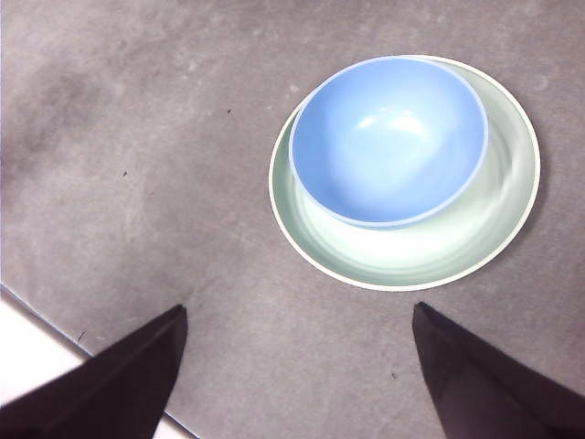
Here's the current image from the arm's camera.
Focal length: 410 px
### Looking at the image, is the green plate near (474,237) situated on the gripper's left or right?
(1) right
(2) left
(1) right

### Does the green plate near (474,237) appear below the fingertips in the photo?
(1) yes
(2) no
(2) no

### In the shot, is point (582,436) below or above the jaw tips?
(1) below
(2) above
(1) below

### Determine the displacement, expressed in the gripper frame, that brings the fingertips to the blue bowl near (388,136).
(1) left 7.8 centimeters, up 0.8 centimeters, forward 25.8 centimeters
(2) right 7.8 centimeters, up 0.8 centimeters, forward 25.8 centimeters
(2) right 7.8 centimeters, up 0.8 centimeters, forward 25.8 centimeters

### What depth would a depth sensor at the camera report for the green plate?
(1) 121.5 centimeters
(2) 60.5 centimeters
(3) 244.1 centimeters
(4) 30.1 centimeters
(4) 30.1 centimeters

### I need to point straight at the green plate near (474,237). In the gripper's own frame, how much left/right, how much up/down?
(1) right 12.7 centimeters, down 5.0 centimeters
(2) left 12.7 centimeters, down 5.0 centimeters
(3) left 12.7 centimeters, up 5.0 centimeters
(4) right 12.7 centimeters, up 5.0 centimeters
(1) right 12.7 centimeters, down 5.0 centimeters

